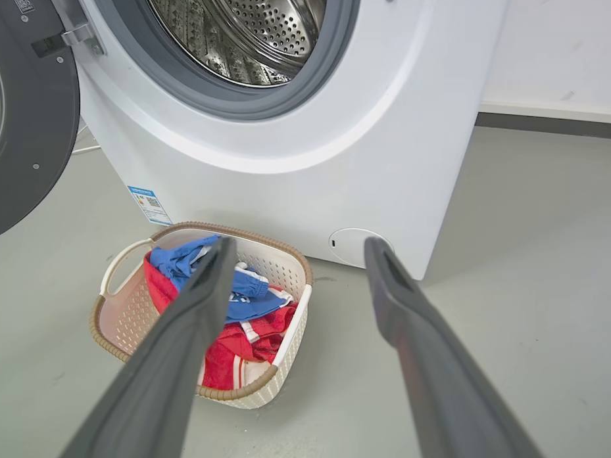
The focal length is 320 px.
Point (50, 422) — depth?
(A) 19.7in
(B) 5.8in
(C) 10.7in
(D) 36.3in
(A) 19.7in

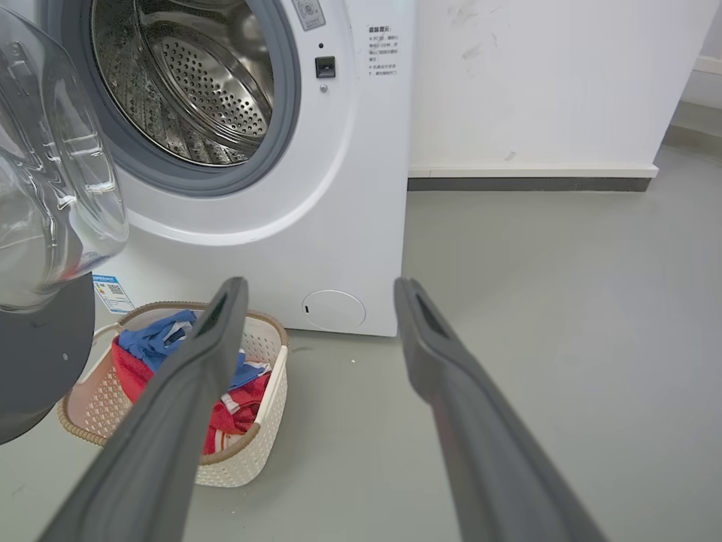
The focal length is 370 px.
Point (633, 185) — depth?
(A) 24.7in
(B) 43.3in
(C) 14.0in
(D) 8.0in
(B) 43.3in

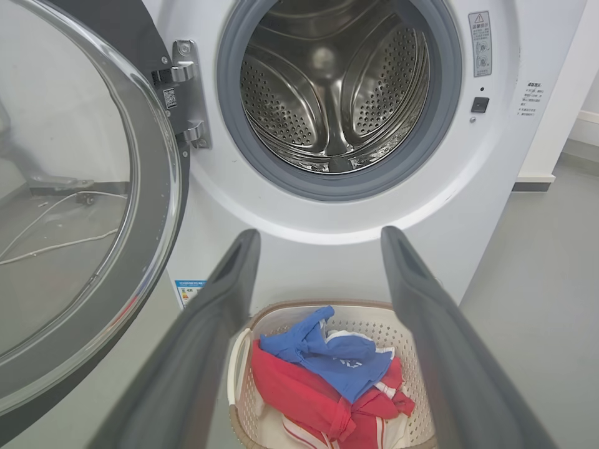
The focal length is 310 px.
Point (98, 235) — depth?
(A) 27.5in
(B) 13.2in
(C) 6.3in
(B) 13.2in

